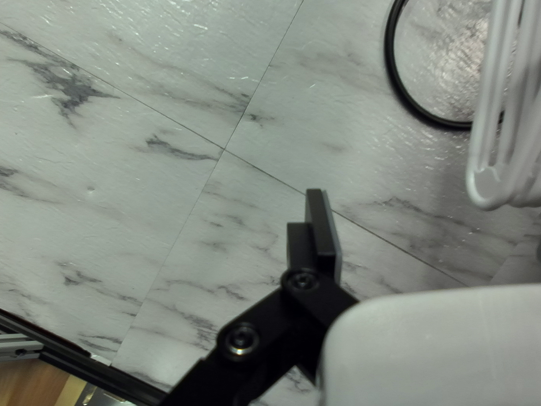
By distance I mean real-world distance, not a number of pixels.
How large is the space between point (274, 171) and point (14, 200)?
26.7 centimetres

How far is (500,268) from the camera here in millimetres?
422

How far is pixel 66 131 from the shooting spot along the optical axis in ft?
1.281

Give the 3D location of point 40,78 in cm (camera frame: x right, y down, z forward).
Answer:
(-21.8, -11.8, 37.9)

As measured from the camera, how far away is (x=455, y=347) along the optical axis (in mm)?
66

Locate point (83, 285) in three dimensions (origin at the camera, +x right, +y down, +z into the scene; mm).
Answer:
(-201, 88, 428)

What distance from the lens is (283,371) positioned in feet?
0.337

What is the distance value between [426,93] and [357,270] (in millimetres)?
190

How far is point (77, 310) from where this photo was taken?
1.429 ft

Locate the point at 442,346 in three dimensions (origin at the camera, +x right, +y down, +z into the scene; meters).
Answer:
(0.029, 0.024, 0.067)

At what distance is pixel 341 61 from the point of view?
1.232 feet

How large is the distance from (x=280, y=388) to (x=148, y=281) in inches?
7.58

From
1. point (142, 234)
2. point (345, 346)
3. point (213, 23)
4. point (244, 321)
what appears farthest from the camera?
point (142, 234)

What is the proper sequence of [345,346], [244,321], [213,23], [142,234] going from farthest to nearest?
1. [142,234]
2. [213,23]
3. [244,321]
4. [345,346]

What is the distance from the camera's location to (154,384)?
0.457 meters

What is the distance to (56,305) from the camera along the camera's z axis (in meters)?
0.434

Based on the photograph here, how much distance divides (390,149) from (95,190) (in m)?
0.298

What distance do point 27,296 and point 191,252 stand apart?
0.614 feet

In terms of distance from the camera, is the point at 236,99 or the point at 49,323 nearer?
the point at 236,99

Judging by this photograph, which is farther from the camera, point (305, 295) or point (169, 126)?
point (169, 126)

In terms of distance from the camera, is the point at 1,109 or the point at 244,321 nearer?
the point at 244,321

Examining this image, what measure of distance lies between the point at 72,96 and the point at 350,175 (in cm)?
28.0

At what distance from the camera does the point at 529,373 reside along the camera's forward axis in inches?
2.43
